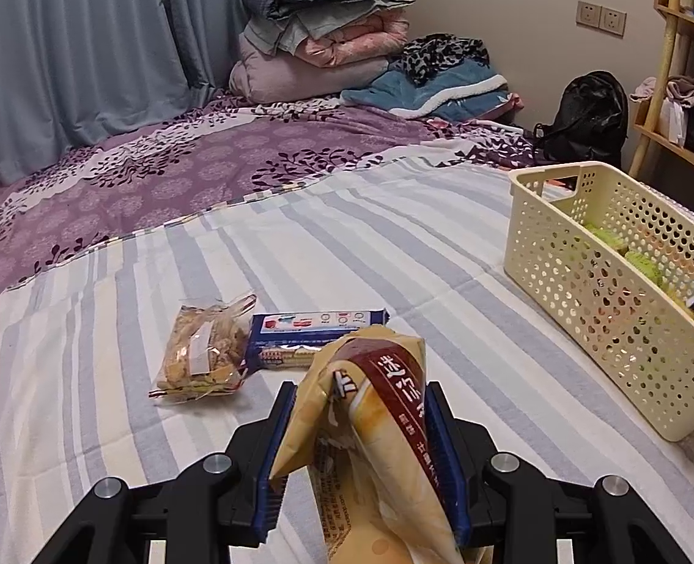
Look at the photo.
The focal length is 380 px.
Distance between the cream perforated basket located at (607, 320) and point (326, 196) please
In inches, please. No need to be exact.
17 inches
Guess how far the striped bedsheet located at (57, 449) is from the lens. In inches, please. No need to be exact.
9 inches
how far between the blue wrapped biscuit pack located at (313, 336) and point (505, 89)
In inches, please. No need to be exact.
51 inches
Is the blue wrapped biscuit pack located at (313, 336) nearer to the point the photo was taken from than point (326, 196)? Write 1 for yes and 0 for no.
1
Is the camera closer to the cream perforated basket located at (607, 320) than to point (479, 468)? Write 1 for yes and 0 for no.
0
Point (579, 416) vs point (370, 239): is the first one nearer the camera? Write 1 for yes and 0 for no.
1
